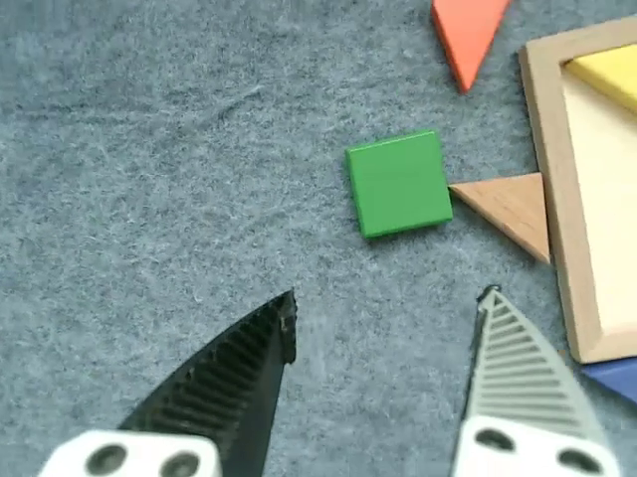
For the green square at (396,174), the width is three centimetres.
